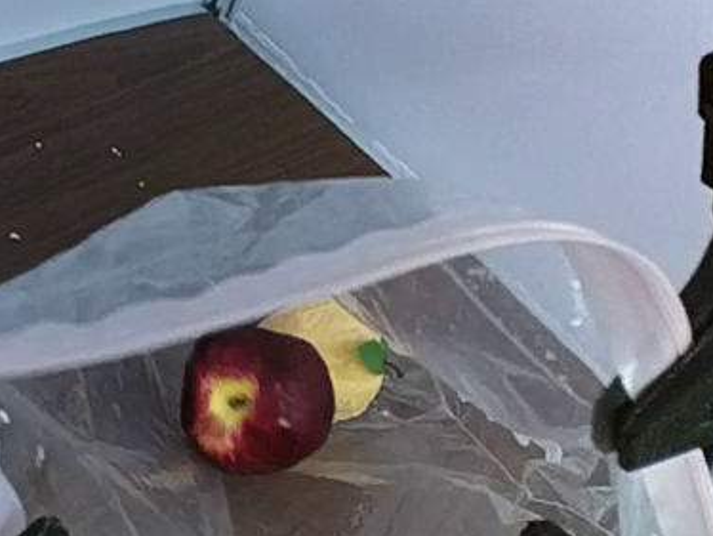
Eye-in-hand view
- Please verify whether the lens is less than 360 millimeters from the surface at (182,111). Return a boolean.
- False
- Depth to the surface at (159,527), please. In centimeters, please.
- About 29.9 centimeters.
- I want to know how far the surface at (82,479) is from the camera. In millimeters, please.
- Maybe 295 millimeters.
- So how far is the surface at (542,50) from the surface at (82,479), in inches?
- It comes to 19.0 inches.
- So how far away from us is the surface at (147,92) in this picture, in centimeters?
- Close to 50.0 centimeters.
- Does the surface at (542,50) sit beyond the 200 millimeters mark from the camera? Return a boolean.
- True
